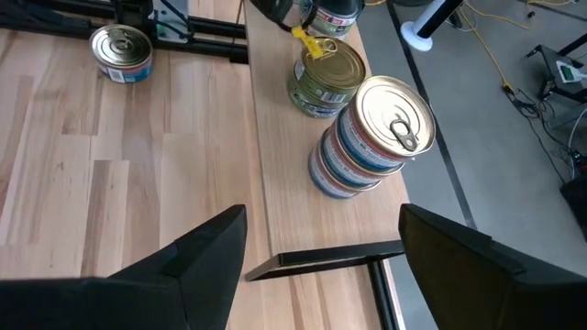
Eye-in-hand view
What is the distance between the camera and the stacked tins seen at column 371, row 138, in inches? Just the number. 10.1
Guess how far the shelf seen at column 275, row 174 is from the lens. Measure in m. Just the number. 0.346
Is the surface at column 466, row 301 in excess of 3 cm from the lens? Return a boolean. True
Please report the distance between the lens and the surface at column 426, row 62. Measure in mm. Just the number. 2321
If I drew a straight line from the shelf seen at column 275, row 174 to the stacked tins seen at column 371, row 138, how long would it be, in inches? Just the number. 5.2
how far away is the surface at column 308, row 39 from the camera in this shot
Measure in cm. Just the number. 37.1
